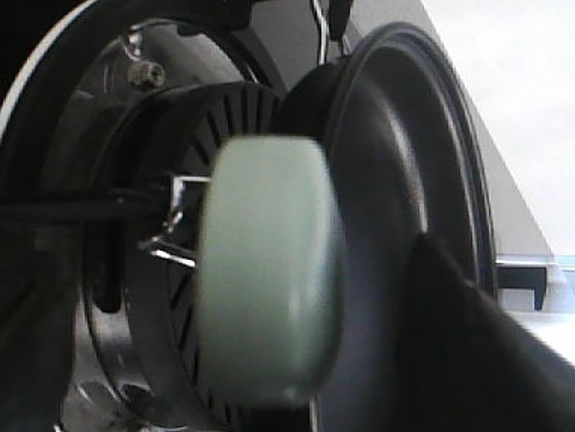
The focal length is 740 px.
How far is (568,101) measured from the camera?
2.327ft

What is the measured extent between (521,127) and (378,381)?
582mm

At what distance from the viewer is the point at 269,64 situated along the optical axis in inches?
11.32

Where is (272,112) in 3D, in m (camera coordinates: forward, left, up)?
(0.250, 0.005, 0.035)

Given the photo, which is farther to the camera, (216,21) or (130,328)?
(216,21)

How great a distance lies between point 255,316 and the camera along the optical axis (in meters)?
0.08

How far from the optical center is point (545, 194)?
96.3cm

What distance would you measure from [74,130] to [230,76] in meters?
0.09

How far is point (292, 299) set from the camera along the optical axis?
0.08m

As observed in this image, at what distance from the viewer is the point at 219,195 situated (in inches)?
3.07

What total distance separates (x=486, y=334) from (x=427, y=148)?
20.2 cm

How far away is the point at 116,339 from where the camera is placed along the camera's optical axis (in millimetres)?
206

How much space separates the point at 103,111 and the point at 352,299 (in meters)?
0.11

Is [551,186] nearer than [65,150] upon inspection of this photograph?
No

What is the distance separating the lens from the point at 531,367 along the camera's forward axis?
0.08 m

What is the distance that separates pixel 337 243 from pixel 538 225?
1.05 meters

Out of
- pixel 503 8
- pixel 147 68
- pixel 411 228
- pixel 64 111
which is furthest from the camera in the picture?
pixel 503 8

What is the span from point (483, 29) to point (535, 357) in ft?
1.84

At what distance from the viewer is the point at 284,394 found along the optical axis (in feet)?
0.27

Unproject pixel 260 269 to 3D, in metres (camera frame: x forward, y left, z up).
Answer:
(0.075, 0.003, -0.005)

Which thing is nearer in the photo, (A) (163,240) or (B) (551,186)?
(A) (163,240)

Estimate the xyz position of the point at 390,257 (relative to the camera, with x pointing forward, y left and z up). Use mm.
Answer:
(282, -38, -15)

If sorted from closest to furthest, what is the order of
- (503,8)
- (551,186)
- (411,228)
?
(411,228) → (503,8) → (551,186)
